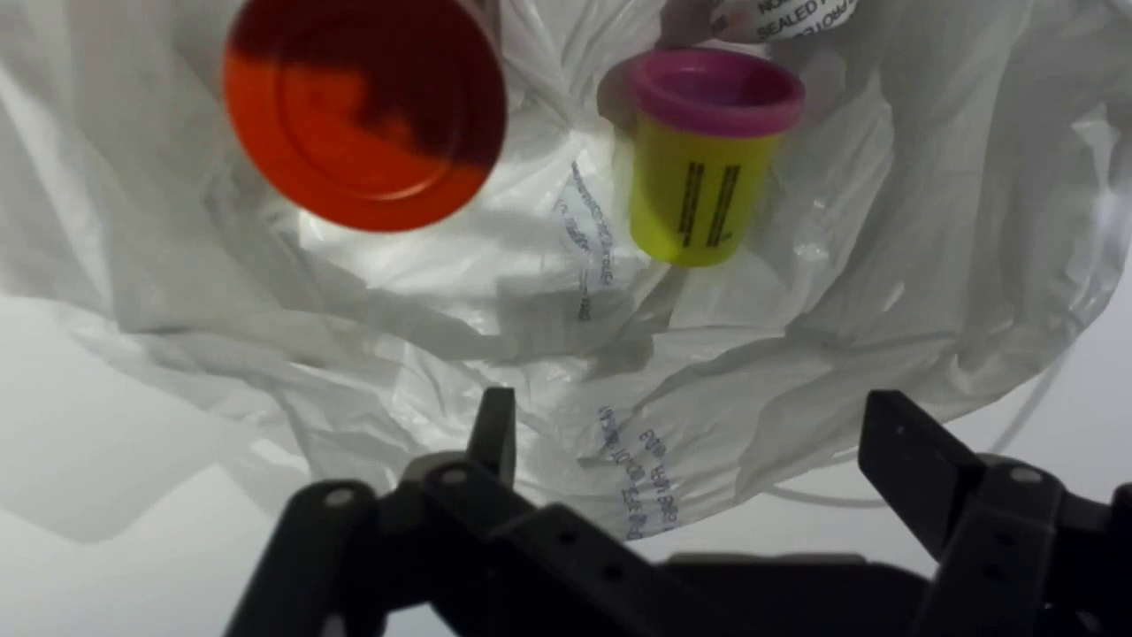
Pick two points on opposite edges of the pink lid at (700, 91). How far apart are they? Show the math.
Real size ≈ 4.8 cm
Opposite edges: (632, 87), (804, 99)
Size in the image = √((804 − 632)² + (99 − 87)²) = 172 px
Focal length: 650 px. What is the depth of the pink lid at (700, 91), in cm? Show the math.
Distance = focal length × real size / size in the image = 650 × 4.8 / 172 = 18.1 cm
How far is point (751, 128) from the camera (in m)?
0.176
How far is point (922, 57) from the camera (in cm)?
17.6
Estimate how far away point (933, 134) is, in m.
0.186
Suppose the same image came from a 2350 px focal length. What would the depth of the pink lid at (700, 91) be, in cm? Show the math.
Distance = focal length × real size / size in the image = 2350 × 4.8 / 172 = 65.6 cm
